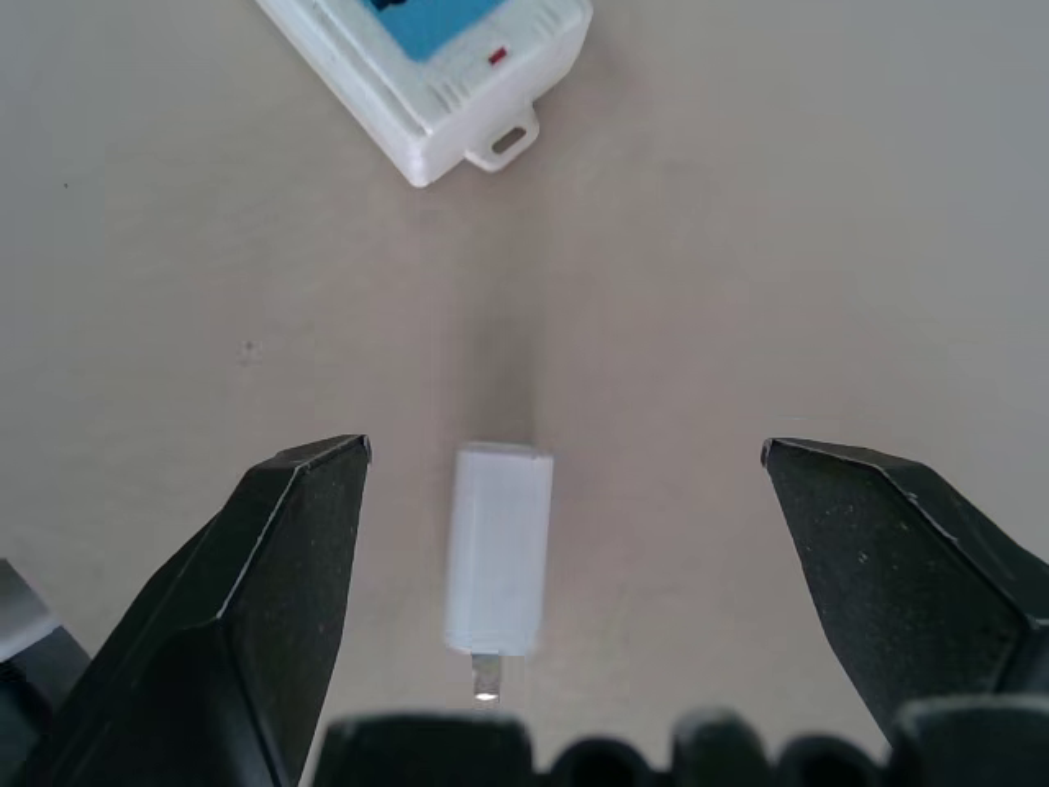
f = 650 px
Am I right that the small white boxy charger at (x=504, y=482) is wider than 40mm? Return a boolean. False
